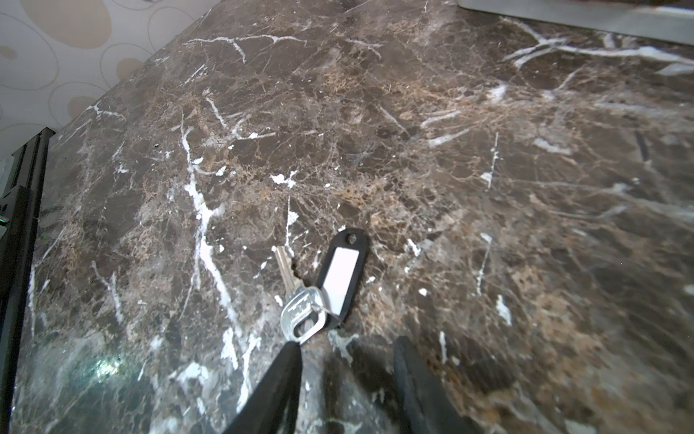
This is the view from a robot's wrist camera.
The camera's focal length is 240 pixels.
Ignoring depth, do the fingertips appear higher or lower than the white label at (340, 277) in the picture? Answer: lower
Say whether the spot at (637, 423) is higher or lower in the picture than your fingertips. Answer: lower
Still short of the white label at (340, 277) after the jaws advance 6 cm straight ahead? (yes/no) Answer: no
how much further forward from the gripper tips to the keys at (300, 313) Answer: 0.9 in
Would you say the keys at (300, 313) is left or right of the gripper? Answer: left
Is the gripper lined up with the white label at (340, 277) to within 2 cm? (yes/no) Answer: yes
